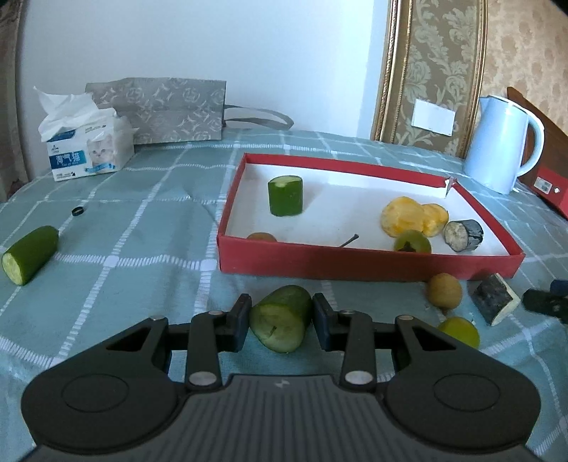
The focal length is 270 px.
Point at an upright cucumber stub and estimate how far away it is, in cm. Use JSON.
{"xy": [286, 195], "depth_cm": 25.0}
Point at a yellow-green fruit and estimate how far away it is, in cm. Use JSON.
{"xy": [459, 331], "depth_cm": 12.8}
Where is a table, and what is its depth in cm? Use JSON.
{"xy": [142, 248], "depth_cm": 20.6}
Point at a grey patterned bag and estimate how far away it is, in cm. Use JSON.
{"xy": [160, 110], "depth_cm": 41.0}
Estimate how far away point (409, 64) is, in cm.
58.4
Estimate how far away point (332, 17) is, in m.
0.568
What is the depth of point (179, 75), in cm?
62.0
